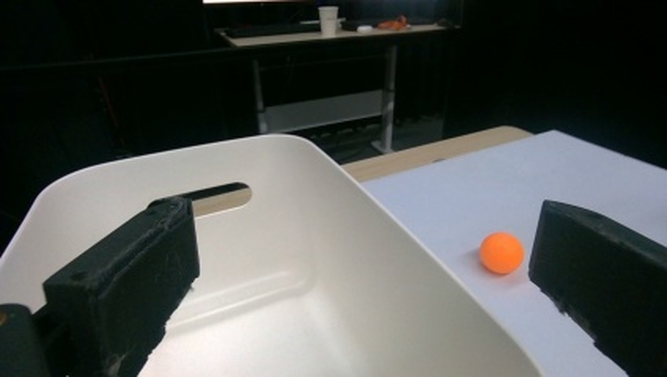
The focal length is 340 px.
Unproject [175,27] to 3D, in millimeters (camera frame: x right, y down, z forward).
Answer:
(-662, -676, 1418)

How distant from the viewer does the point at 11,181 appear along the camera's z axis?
100.6 centimetres

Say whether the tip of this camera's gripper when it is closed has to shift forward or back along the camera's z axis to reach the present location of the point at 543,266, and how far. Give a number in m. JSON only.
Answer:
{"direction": "back", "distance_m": 0.035}

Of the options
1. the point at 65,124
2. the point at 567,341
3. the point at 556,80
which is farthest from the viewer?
the point at 65,124

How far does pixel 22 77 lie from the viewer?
0.93m

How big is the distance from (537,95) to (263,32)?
113.3 cm

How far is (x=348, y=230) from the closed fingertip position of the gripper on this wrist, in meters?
0.13

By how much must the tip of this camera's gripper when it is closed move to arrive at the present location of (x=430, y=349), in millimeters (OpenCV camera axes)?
(39, 74, 59)

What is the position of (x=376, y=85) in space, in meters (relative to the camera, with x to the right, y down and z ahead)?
(0.291, -0.699, 2.307)

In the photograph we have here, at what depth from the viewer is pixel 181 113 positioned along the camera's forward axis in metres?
1.43

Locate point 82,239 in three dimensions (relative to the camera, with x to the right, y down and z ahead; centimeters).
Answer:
(-17.4, 3.5, 23.5)

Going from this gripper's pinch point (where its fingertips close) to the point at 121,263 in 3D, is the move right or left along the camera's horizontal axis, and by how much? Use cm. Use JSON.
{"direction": "left", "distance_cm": 4.7}

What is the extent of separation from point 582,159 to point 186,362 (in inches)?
25.36

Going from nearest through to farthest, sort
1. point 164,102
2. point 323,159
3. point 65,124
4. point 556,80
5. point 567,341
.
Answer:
point 323,159
point 567,341
point 556,80
point 65,124
point 164,102

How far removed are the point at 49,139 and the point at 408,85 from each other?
7.299 feet

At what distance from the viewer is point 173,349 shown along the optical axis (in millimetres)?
275

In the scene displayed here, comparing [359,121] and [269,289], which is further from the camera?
[359,121]

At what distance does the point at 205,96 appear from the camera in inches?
53.60

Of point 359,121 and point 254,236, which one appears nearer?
point 254,236

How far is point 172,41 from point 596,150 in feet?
4.99

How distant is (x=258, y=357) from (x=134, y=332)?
234 millimetres

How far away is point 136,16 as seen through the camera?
135.4 centimetres

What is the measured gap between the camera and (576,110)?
92.4 centimetres

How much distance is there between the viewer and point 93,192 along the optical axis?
238 mm

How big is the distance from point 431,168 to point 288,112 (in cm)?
148.4

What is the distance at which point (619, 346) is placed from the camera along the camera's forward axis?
0.206ft

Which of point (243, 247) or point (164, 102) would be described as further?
point (164, 102)
